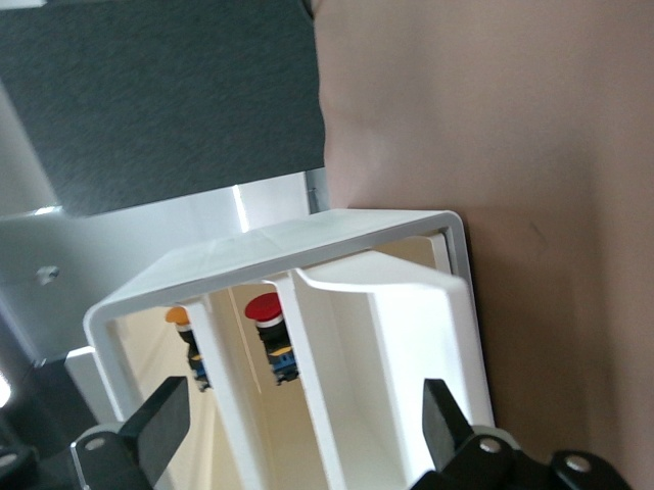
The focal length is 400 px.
[request] Does the point at (495,246) fall at a range of less than 400 millimetres from the camera?
[reply] yep
[request] How far from the camera would you say the point at (562,85) is? Roughly is fine.
[reply] 210 millimetres
[request] Looking at this photo, what's the depth of the point at (217,362)? Roughly is fine.
[reply] 294 millimetres
[request] Depth to the point at (295,360), please. Roughly is fine.
[reply] 338 millimetres
[request] Does the camera see the point at (586,173) at a greater distance than the point at (96,471)?
[reply] yep
